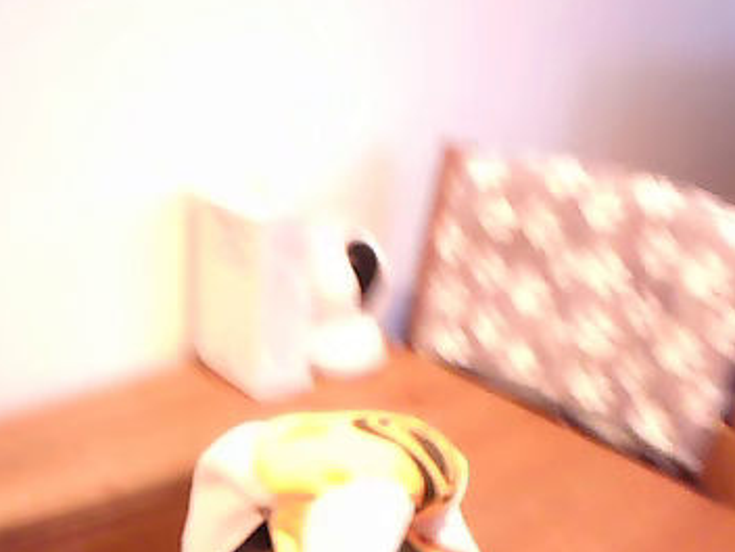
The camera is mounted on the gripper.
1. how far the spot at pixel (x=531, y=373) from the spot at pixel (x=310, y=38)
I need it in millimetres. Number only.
315
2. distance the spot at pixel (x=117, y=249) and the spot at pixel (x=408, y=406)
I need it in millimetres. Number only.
255
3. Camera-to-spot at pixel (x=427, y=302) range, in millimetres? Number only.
837
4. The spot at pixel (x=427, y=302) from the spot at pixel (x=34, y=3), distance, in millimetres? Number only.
408
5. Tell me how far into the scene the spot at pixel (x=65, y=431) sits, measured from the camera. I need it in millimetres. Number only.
671
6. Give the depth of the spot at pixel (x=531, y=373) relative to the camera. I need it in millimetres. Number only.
767
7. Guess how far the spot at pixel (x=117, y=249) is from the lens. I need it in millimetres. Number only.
679
